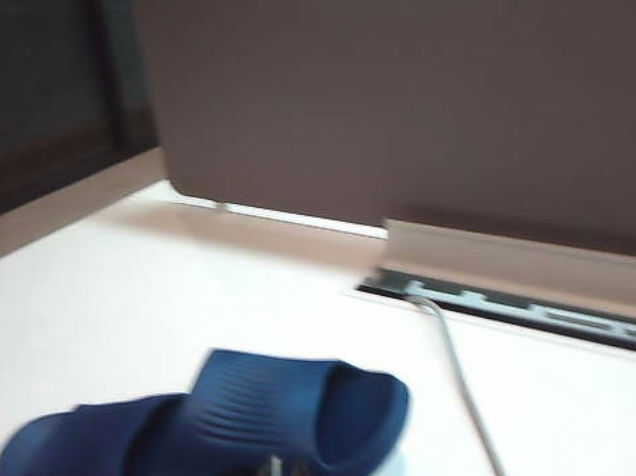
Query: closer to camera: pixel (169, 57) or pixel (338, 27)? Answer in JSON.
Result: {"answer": "pixel (338, 27)"}
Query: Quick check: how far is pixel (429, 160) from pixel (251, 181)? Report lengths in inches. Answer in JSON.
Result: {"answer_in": 11.7}
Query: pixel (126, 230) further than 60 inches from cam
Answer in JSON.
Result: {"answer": false}
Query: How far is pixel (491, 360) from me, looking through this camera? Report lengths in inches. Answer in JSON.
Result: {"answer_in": 23.9}
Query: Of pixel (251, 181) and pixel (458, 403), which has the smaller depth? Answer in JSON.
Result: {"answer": "pixel (458, 403)"}
